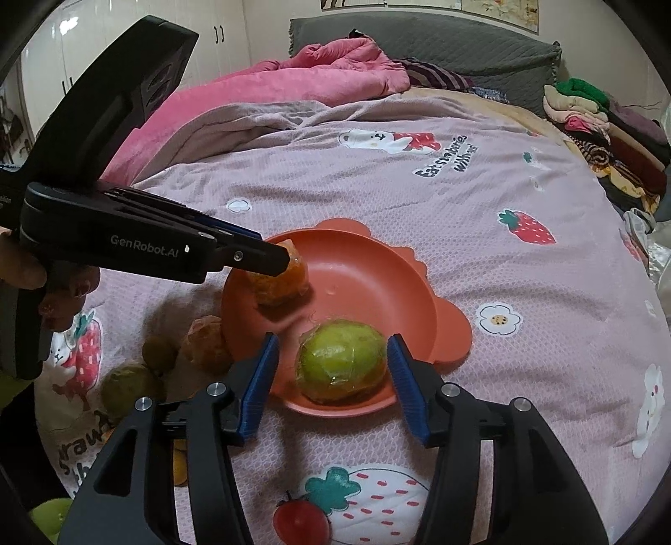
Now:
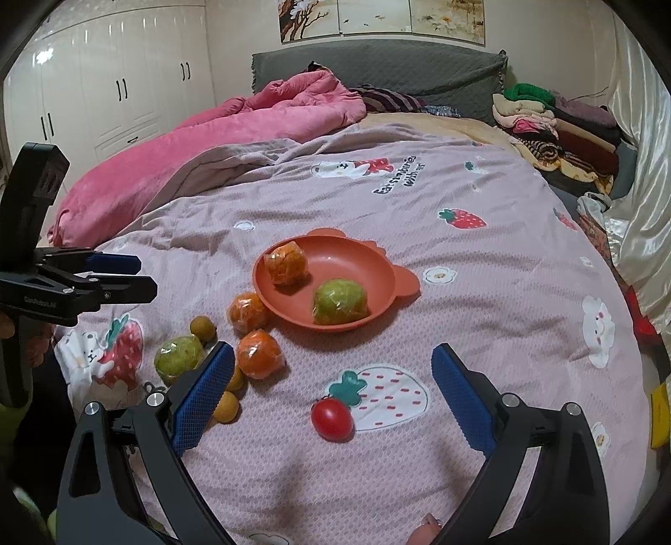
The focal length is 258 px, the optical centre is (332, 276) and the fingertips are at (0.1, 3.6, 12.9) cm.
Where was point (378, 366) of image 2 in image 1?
[383, 468]
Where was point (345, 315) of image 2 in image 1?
[345, 392]
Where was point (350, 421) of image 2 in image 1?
[325, 532]
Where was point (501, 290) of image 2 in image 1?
[574, 355]
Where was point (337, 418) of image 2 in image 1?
[308, 529]
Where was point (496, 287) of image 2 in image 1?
[568, 350]
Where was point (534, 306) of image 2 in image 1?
[605, 383]
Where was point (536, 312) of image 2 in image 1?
[605, 391]
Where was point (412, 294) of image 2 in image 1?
[458, 359]
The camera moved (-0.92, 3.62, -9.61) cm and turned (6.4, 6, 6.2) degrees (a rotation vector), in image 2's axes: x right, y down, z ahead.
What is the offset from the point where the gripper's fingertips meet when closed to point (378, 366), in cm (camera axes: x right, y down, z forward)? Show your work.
Match in image 1: (383, 468)
Lens distortion: too large to triangulate
Depth: about 19.1 cm
Right of the camera: about 3.6 cm
Down from the camera: about 7.1 cm
Offset = (right, down, depth) - fingertips = (3.6, 7.1, 19.1) - (0.1, 3.6, 12.9) = (3.5, 3.5, 6.2) cm
Between the fingers? no
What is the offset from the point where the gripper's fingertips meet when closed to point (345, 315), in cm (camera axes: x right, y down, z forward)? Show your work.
Match in image 1: (345, 392)
Lens distortion: small
With the camera's turn undone = (345, 392) rotated by (-6.4, -6, -6.2) degrees = (333, 427)
Parallax in y = 427 - 315 = 112 px
Pixels from centre = 427 - 276 = 151 px
Depth = (focal length * move down - pixels from centre * move ahead) / parallax = (258 * 3.62 - 151 * (-9.61)) / 112 = (933.96 - (-1451.11)) / 112 = 2385.07 / 112 = 21.3 cm
Right of the camera = (x - centre x) * depth / focal length = (345 - 332) * 21.3 / 258 = 1.1 cm
Down from the camera = (y - centre y) * depth / focal length = (315 - 276) * 21.3 / 258 = 3.2 cm
Offset = (right, down, depth) - fingertips = (1.1, 3.2, 21.3) - (0.1, 3.6, 12.9) = (1.0, -0.4, 8.4) cm
Between the fingers? no
